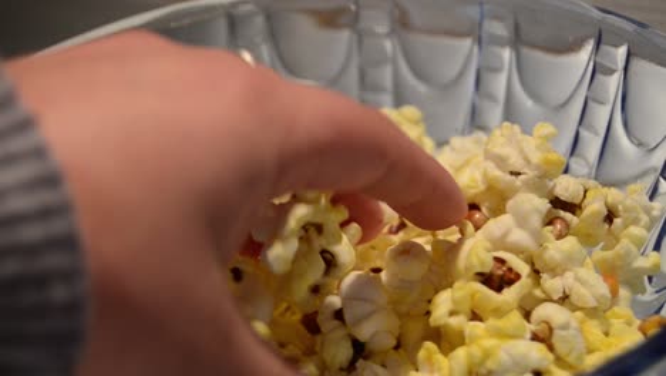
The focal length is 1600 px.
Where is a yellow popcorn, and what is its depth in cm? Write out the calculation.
Position in the image: (369, 311)
Edges: (350, 272), (386, 349)
Size in the image = sqrt((386 - 350)**2 + (349 - 272)**2) = 85 px
Physical size ~ 2.5 cm
Depth = focal length * physical size / size in the image = 1600 * 2.5 / 85 = 47.1 cm
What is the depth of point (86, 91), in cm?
37.2
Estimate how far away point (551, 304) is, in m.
0.476
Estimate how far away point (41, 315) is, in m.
0.348
